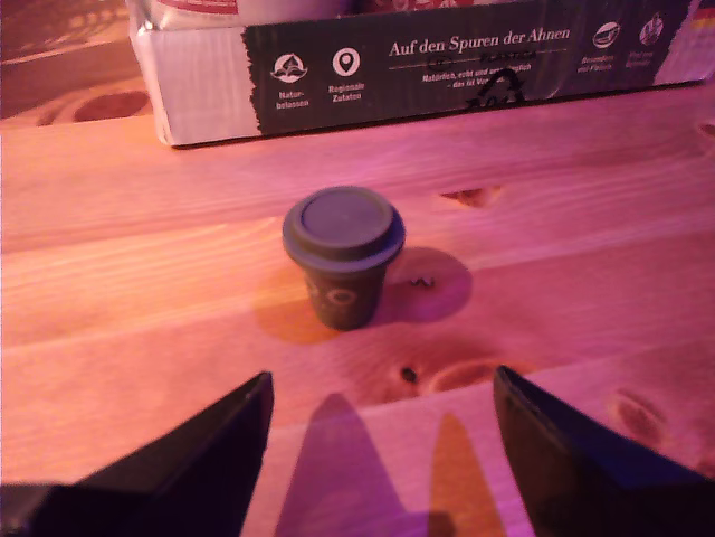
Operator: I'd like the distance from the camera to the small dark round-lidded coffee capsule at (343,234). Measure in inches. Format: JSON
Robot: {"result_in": 5.6}
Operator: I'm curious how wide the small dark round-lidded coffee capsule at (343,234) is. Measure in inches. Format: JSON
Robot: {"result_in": 1.2}
